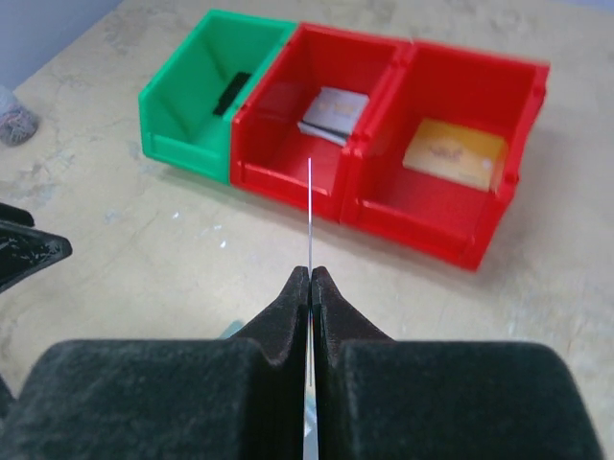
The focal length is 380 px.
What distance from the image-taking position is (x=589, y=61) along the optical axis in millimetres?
395

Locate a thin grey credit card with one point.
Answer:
[310, 206]

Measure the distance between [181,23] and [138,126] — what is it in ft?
0.67

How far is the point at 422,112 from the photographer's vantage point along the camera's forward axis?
15.27 inches

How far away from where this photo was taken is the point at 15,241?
213mm

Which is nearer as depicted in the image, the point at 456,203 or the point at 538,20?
the point at 456,203

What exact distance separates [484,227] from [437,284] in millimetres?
70

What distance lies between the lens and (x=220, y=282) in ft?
1.19

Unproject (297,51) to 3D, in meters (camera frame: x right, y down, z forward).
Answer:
(-0.016, -0.188, 0.382)

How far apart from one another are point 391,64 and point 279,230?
0.19 metres

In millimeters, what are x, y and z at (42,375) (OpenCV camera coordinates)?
(-24, 12, 33)

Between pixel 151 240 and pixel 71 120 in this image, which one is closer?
pixel 151 240

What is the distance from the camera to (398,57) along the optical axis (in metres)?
0.34

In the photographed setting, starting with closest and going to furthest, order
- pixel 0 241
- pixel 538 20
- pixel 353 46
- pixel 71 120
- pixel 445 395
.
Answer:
1. pixel 445 395
2. pixel 0 241
3. pixel 353 46
4. pixel 538 20
5. pixel 71 120

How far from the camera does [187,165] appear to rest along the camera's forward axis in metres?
0.39

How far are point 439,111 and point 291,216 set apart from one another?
183 mm

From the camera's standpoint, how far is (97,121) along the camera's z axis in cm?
50.3

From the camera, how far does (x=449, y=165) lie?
1.190 feet
